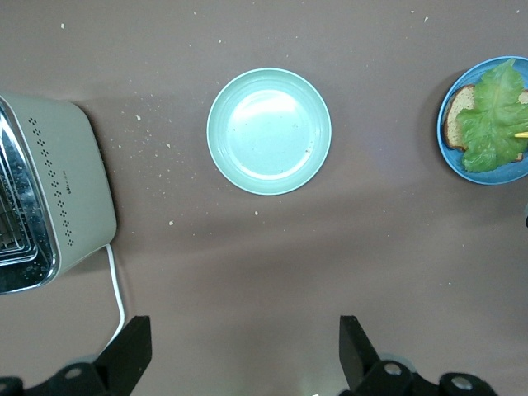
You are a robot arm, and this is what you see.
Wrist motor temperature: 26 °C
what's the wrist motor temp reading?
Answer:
The wrist motor is reading 26 °C.
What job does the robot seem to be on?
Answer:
It looks like a sandwich is being put together.
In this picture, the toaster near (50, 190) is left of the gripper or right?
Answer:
Left
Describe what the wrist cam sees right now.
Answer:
A grey-brown tabletop scattered with crumbs, with an empty light turquoise plate near the top middle and a pale toaster with a white cord on the left. On the right, a blue plate holds bread topped with a green lettuce leaf. Two black gripper fingers show at the bottom edge.
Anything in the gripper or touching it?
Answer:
Nothing, fingers look open and empty
